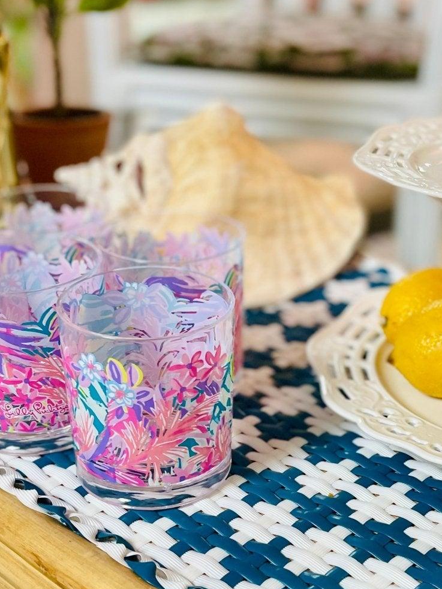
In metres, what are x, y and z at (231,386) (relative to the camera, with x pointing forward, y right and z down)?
(0.56, 0.01, 0.06)

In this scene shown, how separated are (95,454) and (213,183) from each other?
36 centimetres

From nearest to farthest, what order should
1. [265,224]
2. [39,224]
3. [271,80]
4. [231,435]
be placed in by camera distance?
[231,435] < [39,224] < [265,224] < [271,80]

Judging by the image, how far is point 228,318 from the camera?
553 mm

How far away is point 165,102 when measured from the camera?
1.77 meters

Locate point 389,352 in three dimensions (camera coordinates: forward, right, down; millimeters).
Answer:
(685, 123, 43)

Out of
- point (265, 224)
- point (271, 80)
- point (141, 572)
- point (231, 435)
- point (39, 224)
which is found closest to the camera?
point (141, 572)

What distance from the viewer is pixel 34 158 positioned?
103 centimetres

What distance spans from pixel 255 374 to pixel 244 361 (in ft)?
0.10

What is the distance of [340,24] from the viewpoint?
5.85ft

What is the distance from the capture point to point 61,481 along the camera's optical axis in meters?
0.59

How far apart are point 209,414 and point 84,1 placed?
24.6 inches

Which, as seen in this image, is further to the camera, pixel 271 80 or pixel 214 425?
pixel 271 80

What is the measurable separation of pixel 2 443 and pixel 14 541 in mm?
89

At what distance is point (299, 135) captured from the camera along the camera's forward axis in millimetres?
1743

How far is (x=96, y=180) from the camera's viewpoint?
2.86 feet

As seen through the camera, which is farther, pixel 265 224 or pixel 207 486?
pixel 265 224

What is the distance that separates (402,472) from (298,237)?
0.37m

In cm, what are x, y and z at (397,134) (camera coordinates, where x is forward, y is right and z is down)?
(70, 13, -12)

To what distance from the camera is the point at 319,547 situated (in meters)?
0.52

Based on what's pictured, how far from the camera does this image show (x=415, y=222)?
62.5 inches

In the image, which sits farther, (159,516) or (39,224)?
(39,224)

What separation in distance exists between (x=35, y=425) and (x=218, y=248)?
19cm
